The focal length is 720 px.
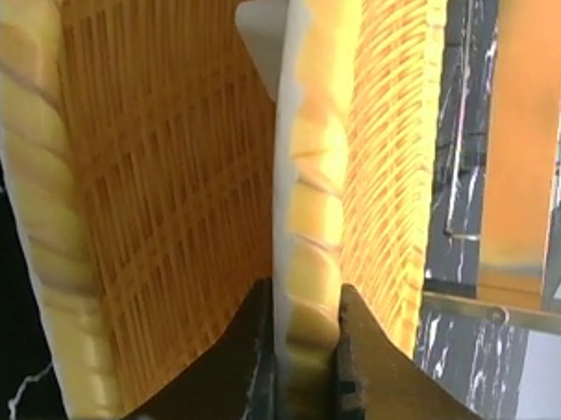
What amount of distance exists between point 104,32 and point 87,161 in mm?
26

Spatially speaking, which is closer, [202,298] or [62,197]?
[62,197]

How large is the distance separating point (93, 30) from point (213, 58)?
0.178 feet

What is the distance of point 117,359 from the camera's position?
0.504 ft

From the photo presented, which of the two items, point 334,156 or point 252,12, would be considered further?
point 252,12

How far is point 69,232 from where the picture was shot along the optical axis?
0.13m

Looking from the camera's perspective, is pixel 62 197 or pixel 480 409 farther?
pixel 480 409

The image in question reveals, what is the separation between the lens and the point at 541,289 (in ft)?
1.02

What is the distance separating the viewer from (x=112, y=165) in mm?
155

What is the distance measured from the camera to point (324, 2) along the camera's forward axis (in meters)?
0.10

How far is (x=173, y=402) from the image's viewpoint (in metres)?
0.09

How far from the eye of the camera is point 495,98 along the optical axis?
12.11 inches

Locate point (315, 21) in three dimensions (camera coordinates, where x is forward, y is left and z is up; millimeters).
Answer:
(103, -5, 27)

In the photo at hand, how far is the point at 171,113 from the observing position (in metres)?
0.18

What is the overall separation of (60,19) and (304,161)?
0.169ft

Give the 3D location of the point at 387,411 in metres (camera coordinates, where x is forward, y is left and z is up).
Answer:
(0.082, -0.012, -0.023)

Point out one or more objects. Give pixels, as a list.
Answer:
- woven orange-tan rounded-square plate (376, 19)

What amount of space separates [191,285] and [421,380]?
11.1cm
